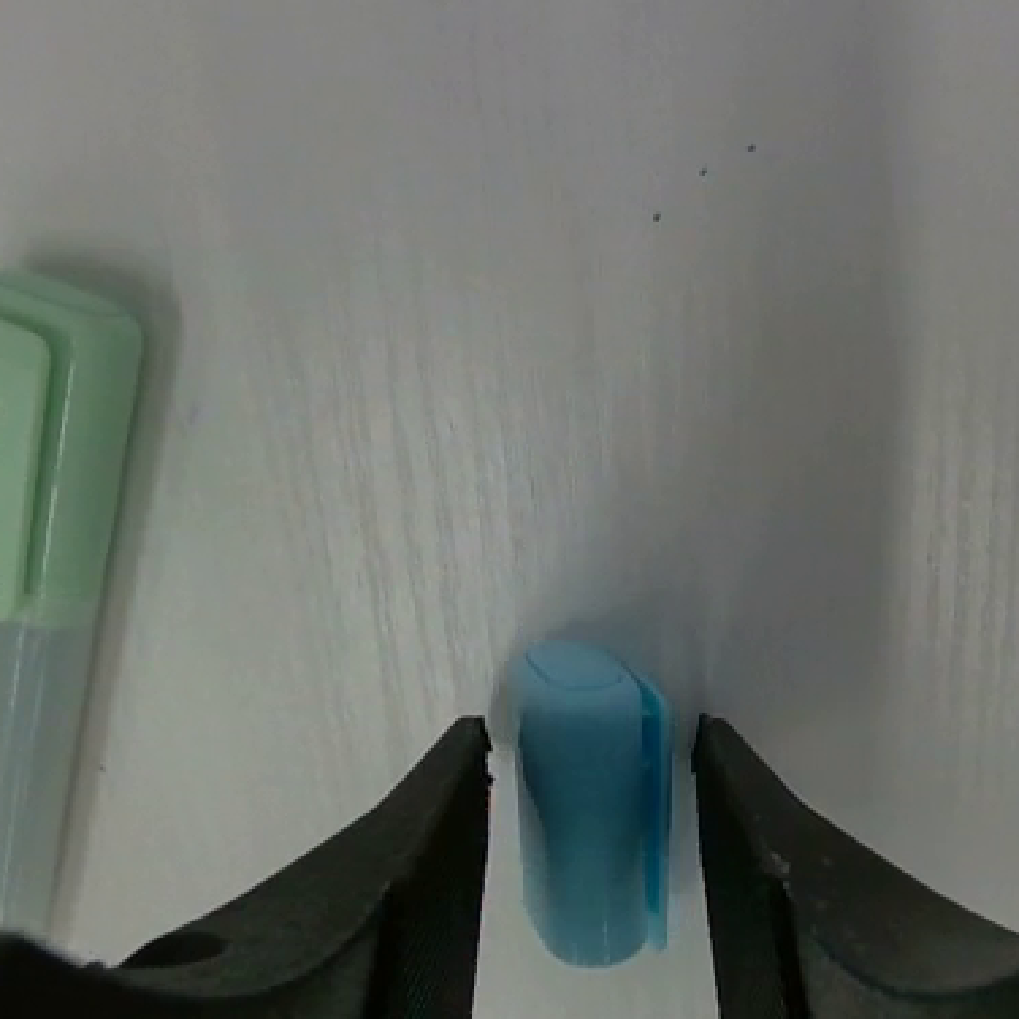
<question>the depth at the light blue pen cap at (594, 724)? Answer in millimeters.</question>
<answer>132mm</answer>
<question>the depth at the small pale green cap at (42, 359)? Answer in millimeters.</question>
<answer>132mm</answer>
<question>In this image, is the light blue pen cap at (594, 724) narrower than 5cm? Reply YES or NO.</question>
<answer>YES</answer>
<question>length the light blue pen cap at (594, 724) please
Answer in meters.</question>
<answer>0.043m</answer>
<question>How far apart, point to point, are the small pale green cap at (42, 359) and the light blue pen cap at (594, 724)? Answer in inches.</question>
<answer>3.3in</answer>
